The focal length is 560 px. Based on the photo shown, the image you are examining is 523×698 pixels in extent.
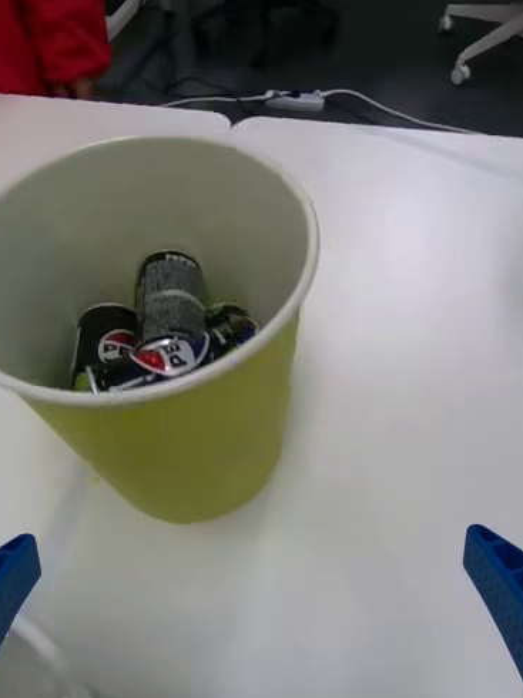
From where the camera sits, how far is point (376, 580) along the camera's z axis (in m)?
0.41

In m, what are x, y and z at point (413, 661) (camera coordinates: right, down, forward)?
(0.106, 0.218, 0.374)

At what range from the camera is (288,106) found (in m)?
2.29

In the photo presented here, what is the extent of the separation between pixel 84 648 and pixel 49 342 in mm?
224

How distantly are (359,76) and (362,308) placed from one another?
7.086 feet

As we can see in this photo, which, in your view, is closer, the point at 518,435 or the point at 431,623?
the point at 431,623

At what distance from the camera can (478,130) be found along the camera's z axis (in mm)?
2141

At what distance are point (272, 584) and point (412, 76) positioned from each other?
243.7 centimetres

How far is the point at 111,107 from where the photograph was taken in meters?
0.82

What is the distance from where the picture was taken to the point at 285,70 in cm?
247.6

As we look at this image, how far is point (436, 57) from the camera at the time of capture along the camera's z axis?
245.4cm

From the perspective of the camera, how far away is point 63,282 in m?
0.39

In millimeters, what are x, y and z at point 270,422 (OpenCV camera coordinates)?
(5, 48, 360)

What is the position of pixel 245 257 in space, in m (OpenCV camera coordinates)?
(-0.011, -0.064, 0.399)

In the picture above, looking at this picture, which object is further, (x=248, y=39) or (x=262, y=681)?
(x=248, y=39)

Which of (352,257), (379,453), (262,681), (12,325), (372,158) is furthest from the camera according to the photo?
(372,158)

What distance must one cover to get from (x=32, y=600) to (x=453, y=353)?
42.0 cm

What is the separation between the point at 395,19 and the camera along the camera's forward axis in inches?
105.24

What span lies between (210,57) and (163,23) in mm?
430

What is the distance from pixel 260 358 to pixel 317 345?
282 millimetres

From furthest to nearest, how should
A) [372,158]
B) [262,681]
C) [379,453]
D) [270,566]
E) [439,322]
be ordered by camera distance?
[372,158]
[439,322]
[379,453]
[270,566]
[262,681]

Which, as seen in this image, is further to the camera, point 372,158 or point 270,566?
point 372,158

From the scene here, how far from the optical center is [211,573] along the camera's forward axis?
0.42m
